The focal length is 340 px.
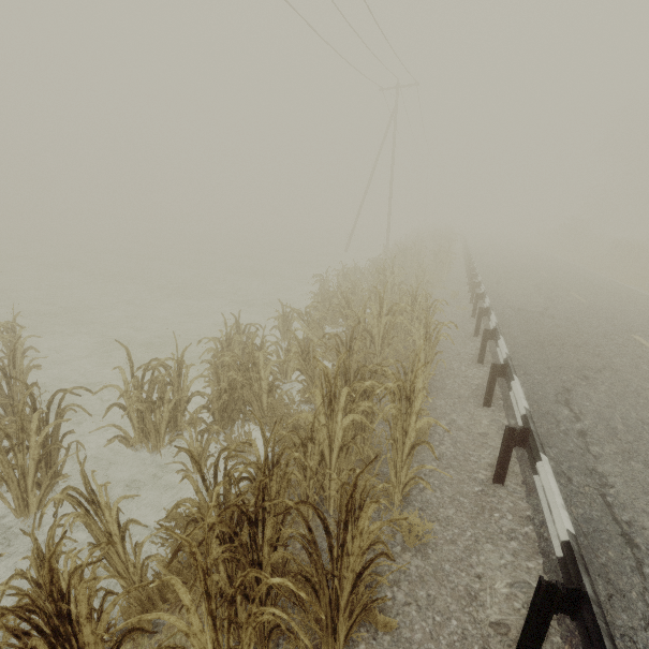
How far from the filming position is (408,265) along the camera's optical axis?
17338 millimetres

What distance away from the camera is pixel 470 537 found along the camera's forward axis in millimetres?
3748

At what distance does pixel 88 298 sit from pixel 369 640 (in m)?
16.9

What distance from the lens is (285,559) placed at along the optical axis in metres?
3.14

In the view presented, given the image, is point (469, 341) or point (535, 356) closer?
point (535, 356)

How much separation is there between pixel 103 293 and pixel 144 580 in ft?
53.9

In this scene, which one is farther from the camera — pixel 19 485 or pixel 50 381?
pixel 50 381

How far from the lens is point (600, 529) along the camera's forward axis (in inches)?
145

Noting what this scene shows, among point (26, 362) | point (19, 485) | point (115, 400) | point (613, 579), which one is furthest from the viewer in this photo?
point (26, 362)

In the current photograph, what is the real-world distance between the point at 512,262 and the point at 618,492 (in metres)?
22.7

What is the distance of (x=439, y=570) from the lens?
340 cm

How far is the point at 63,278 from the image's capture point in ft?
61.5

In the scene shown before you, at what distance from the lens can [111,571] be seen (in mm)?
3044

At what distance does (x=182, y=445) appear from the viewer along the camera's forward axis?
607 cm

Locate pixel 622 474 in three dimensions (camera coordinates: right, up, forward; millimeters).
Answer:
(3900, -1966, 4428)

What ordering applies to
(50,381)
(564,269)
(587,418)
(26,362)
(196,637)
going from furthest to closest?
(564,269) > (26,362) > (50,381) > (587,418) > (196,637)

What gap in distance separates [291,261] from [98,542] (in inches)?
1001

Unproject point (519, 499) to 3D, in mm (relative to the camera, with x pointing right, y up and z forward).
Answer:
(2429, -2177, 4224)

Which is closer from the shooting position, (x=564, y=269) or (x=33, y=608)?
(x=33, y=608)

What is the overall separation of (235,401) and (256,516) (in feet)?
12.6

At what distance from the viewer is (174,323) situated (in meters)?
12.7
